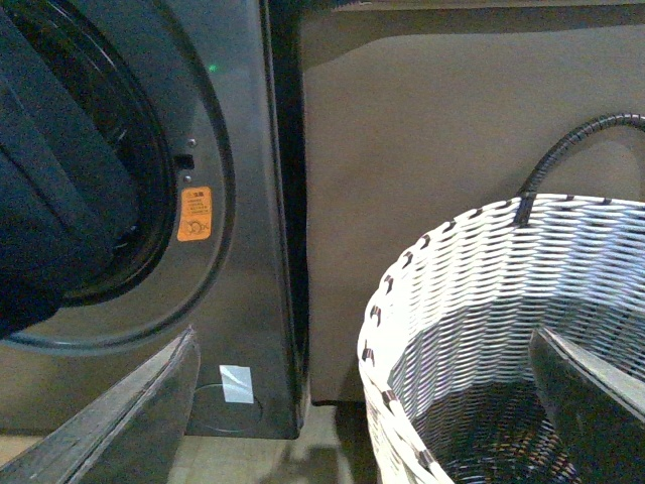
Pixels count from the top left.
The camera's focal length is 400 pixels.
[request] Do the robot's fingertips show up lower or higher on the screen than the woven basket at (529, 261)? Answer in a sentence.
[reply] The robot's fingertips are lower in the frame.
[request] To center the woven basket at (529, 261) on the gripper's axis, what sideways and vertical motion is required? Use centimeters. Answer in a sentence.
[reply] The in-plane displacement from the gripper axis to the woven basket at (529, 261) amounts to 20.0 centimeters to the right and 14.5 centimeters down.
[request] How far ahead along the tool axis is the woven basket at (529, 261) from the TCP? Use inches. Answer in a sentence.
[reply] Measured along the approach axis, the fingertips are short of the woven basket at (529, 261) by 10.5 inches.
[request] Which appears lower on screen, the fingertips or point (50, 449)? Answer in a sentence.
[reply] Point (50, 449) is lower in the camera image.
